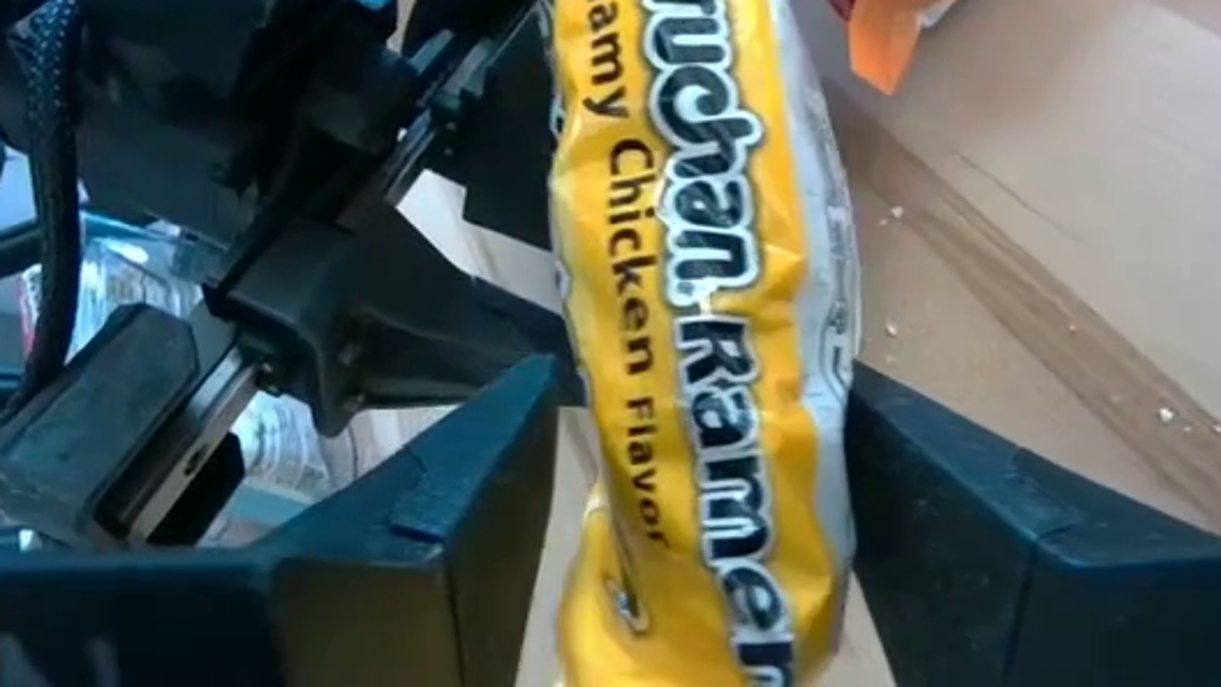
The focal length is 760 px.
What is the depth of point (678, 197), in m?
0.084
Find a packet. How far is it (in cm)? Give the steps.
Pixel: (694, 248)
Edges: (560, 275), (855, 260)
Size in pixels = √((855 − 560)² + (275 − 260)²) = 295 px
Actual size ≈ 3.5 cm
Distance = focal length × actual size ÷ size in pixels = 760 × 3.5 ÷ 295 = 9.0 cm
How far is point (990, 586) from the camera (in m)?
0.066
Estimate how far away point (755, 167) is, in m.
0.084
